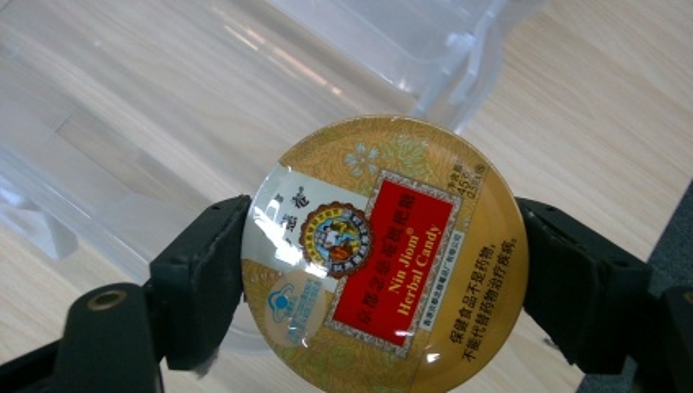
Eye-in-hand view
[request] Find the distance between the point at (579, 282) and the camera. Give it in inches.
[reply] 2.7 in.
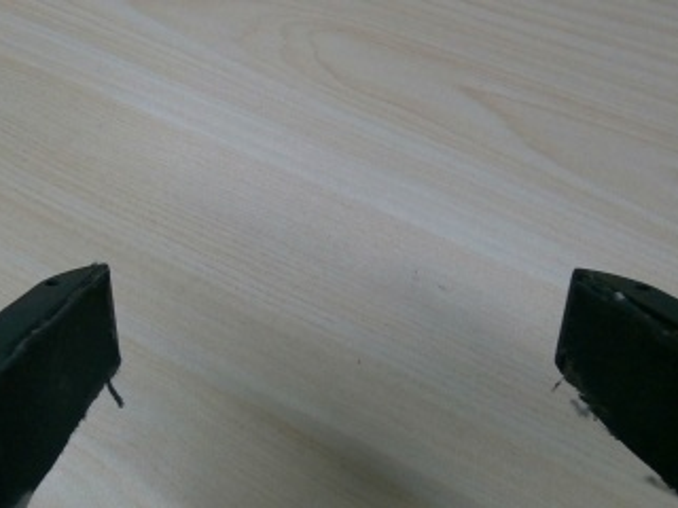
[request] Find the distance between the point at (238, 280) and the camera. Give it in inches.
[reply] 6.2 in.
